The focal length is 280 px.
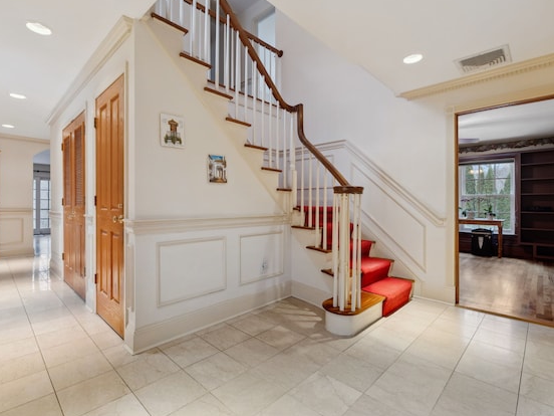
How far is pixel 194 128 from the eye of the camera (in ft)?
8.04

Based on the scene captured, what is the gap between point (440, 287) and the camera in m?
3.28

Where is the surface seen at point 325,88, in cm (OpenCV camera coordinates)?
(73, -182, 437)

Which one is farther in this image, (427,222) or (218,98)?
(427,222)

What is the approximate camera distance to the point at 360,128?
12.9 feet

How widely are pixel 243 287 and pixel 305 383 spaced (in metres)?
1.26

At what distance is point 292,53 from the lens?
482 cm

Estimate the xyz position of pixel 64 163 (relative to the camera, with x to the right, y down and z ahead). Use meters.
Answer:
(-3.03, -0.64, 3.93)

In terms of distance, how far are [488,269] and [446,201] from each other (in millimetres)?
2735

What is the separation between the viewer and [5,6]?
1.96 metres

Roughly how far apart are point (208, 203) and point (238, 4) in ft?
17.6

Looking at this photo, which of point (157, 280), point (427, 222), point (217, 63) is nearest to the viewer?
point (157, 280)

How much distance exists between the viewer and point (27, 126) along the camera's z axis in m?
5.06

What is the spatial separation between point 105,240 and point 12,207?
5.02 metres

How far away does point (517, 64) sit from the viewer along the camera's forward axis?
2757mm

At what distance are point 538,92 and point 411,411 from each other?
3.02 metres

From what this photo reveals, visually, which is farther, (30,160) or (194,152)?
(30,160)

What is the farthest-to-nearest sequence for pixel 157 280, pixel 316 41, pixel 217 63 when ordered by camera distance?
pixel 316 41
pixel 217 63
pixel 157 280

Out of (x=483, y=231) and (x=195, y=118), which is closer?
(x=195, y=118)

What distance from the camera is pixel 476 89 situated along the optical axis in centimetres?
307

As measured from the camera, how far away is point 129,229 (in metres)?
2.14

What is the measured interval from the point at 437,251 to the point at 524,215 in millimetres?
4614

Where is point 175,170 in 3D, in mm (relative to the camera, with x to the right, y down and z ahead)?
(-848, -311, 2318)
